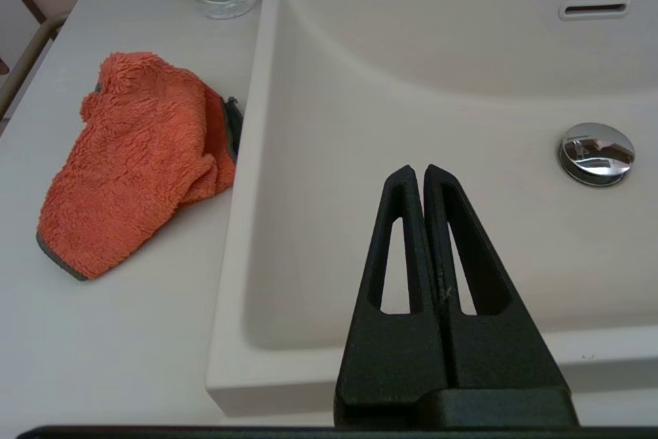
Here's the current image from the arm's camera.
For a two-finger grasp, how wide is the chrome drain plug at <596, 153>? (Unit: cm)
approximately 6.6 cm
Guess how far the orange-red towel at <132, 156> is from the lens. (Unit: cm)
approximately 29.4 cm
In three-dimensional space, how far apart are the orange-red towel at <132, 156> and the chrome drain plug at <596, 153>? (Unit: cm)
approximately 39.0 cm
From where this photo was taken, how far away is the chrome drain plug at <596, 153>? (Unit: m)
approximately 0.418 m
